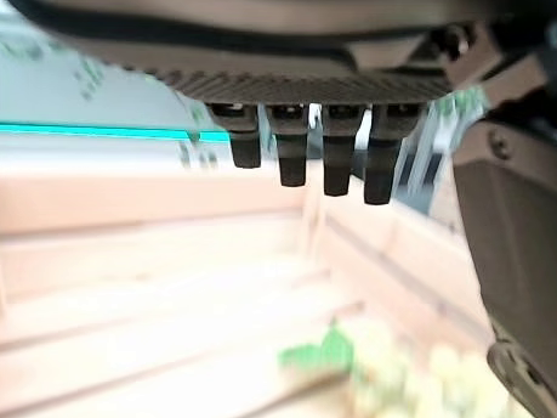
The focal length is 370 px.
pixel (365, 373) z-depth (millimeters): 274
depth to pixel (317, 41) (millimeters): 57
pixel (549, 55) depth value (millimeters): 54
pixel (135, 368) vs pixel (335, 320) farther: pixel (335, 320)
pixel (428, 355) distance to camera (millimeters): 339
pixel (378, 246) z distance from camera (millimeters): 393
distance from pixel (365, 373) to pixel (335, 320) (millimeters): 105
